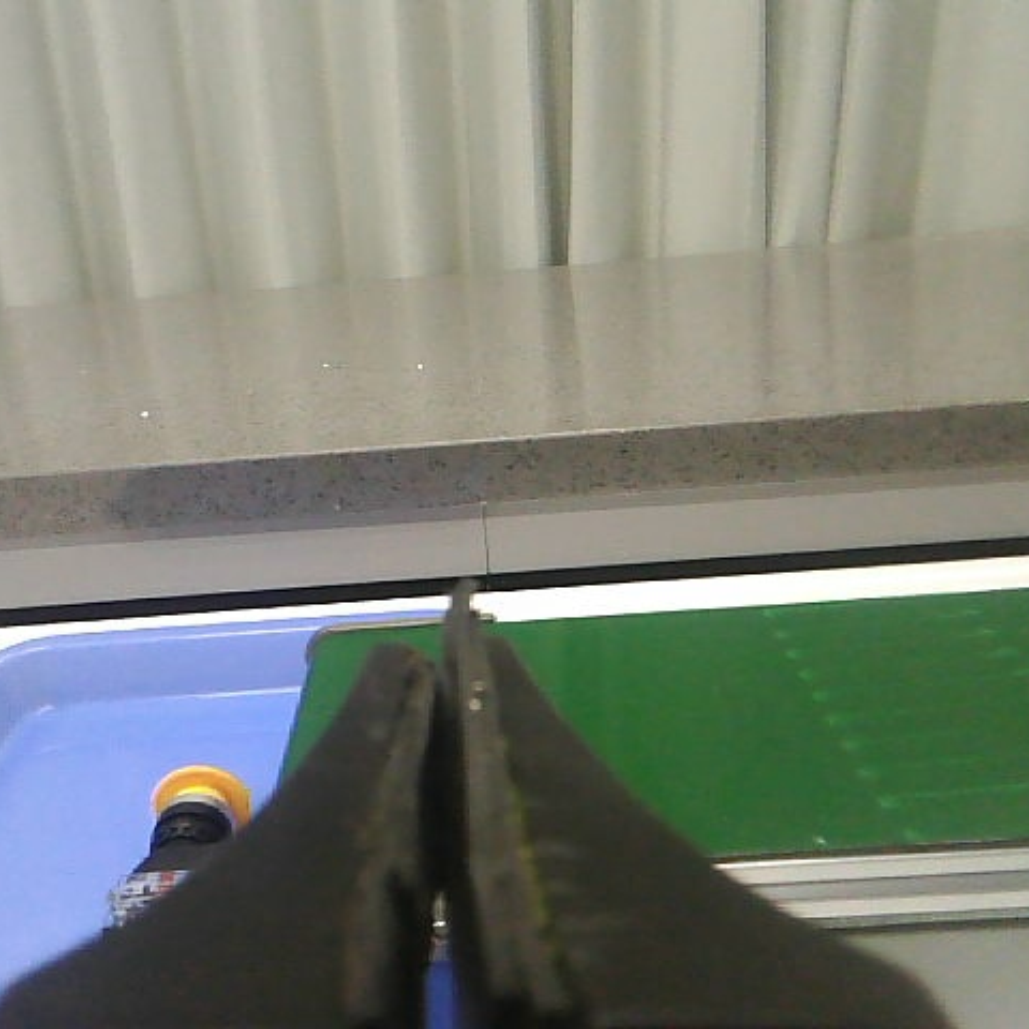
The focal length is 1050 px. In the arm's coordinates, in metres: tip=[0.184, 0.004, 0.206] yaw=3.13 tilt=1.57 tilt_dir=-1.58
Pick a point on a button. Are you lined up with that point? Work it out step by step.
Button: at (196, 783)
Spot straight below the gripper: below the picture
Error right in the picture: about -0.103 m
Error up in the picture: about 0.243 m
Picture right, in the arm's axes = (cos(yaw), sin(yaw)) = (cos(3.13), sin(3.13)) = (-1.000, 0.012)
Picture up, in the arm's axes = (-sin(yaw), cos(yaw)) = (-0.012, -1.000)
Move = error right * picture right + error up * picture up = -0.103 * (-1.000, 0.012) + 0.243 * (-0.012, -1.000) = (0.100, -0.244) m
Target = tip + move = (0.184, 0.004) + (0.100, -0.244) = (0.284, -0.240) m
Distance to move = sqrt(0.100^2 + (-0.244)^2) = 0.264 m
Lined up (within 0.02 m)? 0.264 >= 0.02, so no
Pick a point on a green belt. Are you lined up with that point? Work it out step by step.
Green belt: at (781, 719)
Spot straight below the gripper: below the picture
Error right in the picture: about 0.109 m
Error up in the picture: about 0.208 m
Picture right, in the arm's axes = (cos(yaw), sin(yaw)) = (cos(3.13), sin(3.13)) = (-1.000, 0.012)
Picture up, in the arm's axes = (-sin(yaw), cos(yaw)) = (-0.012, -1.000)
Move = error right * picture right + error up * picture up = 0.109 * (-1.000, 0.012) + 0.208 * (-0.012, -1.000) = (-0.111, -0.207) m
Target = tip + move = (0.184, 0.004) + (-0.111, -0.207) = (0.073, -0.203) m
Distance to move = sqrt((-0.111)^2 + (-0.207)^2) = 0.235 m
Lined up (within 0.02 m)? 0.235 >= 0.02, so no
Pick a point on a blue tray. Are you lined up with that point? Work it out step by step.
Blue tray: at (5, 751)
Spot straight below the gripper: below the picture
Error right in the picture: about -0.211 m
Error up in the picture: about 0.319 m
Picture right, in the arm's axes = (cos(yaw), sin(yaw)) = (cos(3.13), sin(3.13)) = (-1.000, 0.012)
Picture up, in the arm's axes = (-sin(yaw), cos(yaw)) = (-0.012, -1.000)
Move = error right * picture right + error up * picture up = -0.211 * (-1.000, 0.012) + 0.319 * (-0.012, -1.000) = (0.207, -0.322) m
Target = tip + move = (0.184, 0.004) + (0.207, -0.322) = (0.391, -0.318) m
Distance to move = sqrt(0.207^2 + (-0.322)^2) = 0.383 m
Lined up (within 0.02 m)? 0.383 >= 0.02, so no
